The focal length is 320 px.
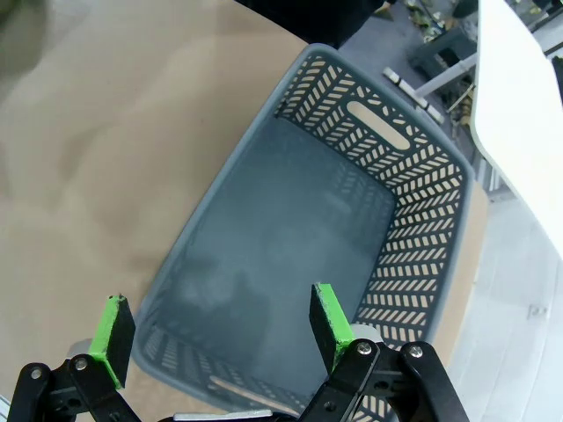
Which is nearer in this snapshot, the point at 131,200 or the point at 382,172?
the point at 131,200

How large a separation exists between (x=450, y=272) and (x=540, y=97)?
1.043m

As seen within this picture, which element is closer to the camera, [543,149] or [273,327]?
[273,327]

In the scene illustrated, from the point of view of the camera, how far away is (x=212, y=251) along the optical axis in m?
0.313

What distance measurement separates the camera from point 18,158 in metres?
0.258

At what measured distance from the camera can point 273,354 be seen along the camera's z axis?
31.3 centimetres

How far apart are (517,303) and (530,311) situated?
0.094 m

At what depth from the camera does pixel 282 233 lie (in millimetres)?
344

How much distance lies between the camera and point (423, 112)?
162.8 cm

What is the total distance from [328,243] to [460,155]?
0.587 ft

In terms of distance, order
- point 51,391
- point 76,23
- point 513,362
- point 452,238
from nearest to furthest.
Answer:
point 51,391, point 452,238, point 76,23, point 513,362

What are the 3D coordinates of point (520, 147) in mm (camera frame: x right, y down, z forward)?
(592, -174, 619)

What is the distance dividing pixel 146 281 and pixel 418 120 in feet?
1.027

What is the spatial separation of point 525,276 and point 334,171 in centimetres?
146.5

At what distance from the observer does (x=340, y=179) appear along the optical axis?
1.257 feet

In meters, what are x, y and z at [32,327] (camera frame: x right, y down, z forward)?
(-0.250, 0.110, 0.235)

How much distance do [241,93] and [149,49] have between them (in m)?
0.132

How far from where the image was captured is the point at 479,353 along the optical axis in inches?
48.64

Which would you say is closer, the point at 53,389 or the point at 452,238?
the point at 53,389

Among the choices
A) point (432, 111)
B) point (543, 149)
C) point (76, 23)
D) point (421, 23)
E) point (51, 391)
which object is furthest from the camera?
point (421, 23)

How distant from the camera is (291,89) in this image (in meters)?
0.318

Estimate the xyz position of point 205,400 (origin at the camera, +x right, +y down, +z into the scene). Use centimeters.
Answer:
(-4.7, 11.3, 17.1)

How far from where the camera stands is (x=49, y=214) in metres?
0.264
